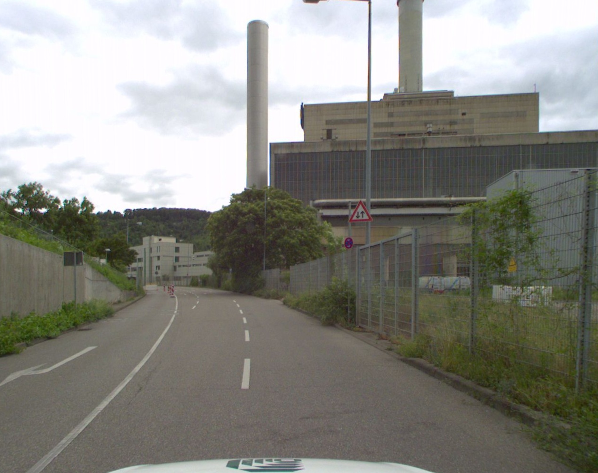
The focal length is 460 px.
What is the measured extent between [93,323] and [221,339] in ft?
30.2

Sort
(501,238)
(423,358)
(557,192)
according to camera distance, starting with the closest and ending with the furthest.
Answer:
(557,192) < (501,238) < (423,358)

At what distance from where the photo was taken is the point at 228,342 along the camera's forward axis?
1162 cm

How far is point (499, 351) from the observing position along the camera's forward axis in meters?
6.76

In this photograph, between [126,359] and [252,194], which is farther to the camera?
[252,194]

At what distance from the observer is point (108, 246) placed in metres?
56.1

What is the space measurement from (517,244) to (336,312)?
34.8 ft

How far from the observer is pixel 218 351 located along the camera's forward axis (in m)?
10.4

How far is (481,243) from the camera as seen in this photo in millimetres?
6872

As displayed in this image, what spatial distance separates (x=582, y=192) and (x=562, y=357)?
1888 mm

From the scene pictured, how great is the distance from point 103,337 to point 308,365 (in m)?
8.02

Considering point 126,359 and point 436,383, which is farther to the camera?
point 126,359

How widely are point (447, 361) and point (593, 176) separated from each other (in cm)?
353

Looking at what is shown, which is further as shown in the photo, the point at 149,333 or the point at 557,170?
the point at 557,170

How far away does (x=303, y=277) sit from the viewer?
2726 cm

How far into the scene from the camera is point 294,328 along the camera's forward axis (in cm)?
1539

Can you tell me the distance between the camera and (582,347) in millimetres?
5230

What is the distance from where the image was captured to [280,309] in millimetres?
26071

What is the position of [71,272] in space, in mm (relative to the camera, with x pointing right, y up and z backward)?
(-11213, -1745, -21571)

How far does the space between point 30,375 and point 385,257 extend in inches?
352

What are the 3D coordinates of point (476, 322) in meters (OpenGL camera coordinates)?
(2.81, -1.39, -7.57)

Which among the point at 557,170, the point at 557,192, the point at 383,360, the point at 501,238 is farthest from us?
the point at 557,170

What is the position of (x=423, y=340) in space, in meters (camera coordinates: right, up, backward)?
(2.46, -2.08, -9.31)
